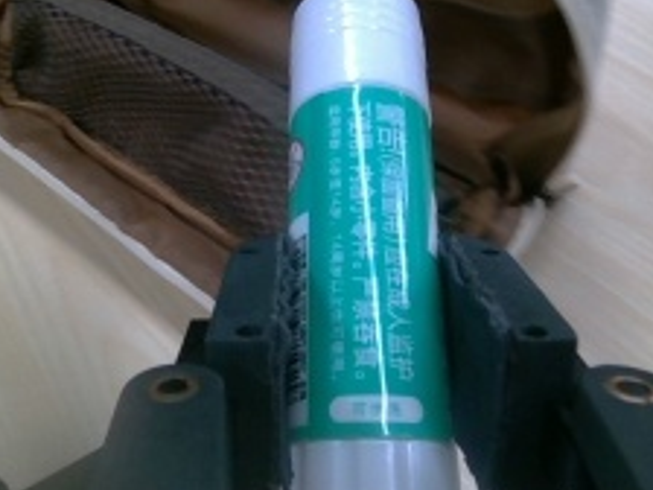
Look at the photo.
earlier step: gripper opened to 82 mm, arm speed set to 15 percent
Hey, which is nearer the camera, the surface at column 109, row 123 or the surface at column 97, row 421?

the surface at column 97, row 421

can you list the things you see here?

there's a green and white tube, a brown bag with a mesh pocket, dark gripper jaws and a light wood-look surface.

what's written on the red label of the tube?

the label is green, not red

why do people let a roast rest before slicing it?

resting lets the juices settle back into the meat so it stays moist.

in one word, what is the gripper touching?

tube

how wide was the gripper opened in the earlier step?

82 mm

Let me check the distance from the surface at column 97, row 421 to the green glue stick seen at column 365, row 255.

128 mm

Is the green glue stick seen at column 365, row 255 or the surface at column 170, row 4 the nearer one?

the green glue stick seen at column 365, row 255

